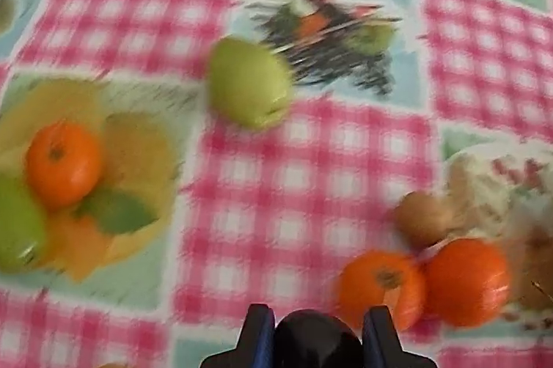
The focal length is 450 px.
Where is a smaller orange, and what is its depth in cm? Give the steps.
Location: (372, 279)
Endpoints: (336, 293), (424, 288)
Size in pixels = sqrt((424 - 336)^2 + (293 - 288)^2) = 88 px
True size ≈ 3.6 cm
Distance from the camera = focal length * true size / size in pixels = 450 * 3.6 / 88 = 18.4 cm
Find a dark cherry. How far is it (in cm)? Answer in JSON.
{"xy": [315, 349], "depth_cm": 11.1}
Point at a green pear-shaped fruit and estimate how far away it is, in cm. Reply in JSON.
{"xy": [250, 81], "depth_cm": 19.5}
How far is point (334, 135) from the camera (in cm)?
23.0
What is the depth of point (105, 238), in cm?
18.9
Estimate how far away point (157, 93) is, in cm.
22.1
